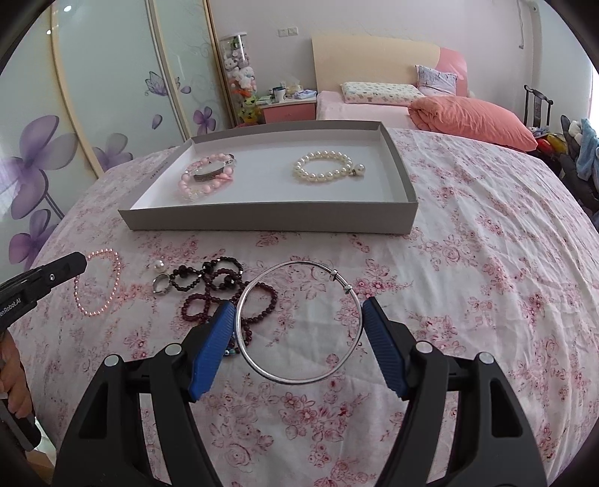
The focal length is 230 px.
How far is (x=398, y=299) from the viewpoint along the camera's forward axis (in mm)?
148

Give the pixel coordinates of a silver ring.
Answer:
(161, 285)

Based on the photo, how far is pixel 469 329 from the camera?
4.75 inches

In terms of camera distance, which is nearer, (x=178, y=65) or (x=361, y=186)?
(x=361, y=186)

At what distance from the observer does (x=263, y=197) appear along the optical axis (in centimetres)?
24.4

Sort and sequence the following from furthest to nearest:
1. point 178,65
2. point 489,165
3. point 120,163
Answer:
point 178,65 → point 120,163 → point 489,165

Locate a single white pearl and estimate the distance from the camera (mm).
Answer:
[158, 266], 186 mm

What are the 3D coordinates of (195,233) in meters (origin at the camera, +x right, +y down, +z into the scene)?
(-0.106, -0.009, 0.221)

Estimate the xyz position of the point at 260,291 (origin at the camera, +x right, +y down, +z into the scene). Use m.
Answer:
(-0.029, 0.036, 0.167)

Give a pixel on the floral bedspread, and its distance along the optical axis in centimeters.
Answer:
[467, 269], 15.3 centimeters

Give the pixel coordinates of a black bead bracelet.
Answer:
(208, 275)

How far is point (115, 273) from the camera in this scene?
0.648ft

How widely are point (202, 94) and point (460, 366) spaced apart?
2.073 meters

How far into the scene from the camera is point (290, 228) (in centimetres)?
20.0

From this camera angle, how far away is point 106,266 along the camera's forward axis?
20.7 cm

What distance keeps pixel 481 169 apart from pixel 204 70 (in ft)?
6.819

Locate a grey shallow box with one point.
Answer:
(268,218)

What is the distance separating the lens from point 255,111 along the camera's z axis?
1823 mm

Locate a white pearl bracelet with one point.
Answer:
(323, 171)

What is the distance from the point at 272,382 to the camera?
0.397 feet

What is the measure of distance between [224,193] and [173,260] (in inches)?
4.08

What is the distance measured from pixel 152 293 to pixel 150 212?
0.089 metres

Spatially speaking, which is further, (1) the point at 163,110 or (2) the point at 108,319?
(1) the point at 163,110
